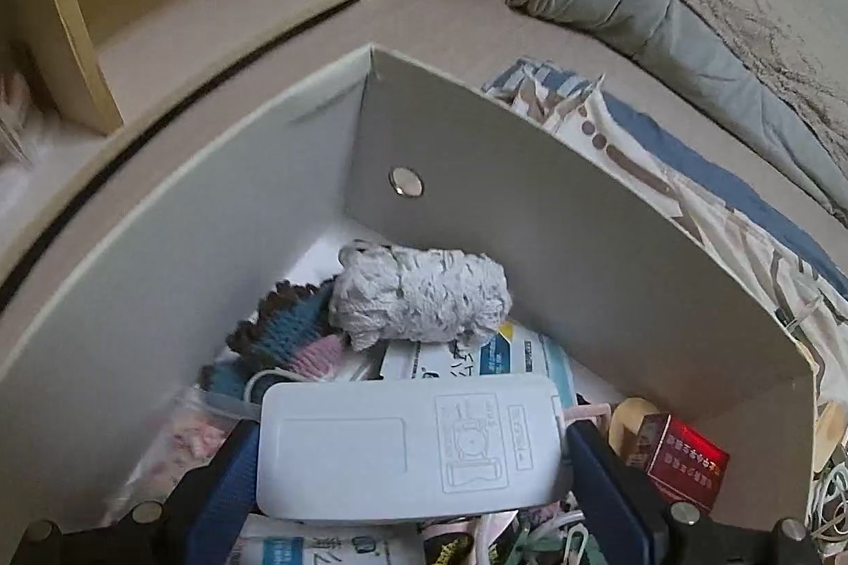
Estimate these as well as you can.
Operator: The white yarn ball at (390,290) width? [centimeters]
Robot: 3.9 cm
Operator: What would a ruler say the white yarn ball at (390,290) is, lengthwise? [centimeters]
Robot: 8.1 cm
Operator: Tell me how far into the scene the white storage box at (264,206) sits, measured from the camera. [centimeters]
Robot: 15.6 cm
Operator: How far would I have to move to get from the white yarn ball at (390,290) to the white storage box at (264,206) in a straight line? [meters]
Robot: 0.061 m
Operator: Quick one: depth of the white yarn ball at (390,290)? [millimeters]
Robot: 171 mm
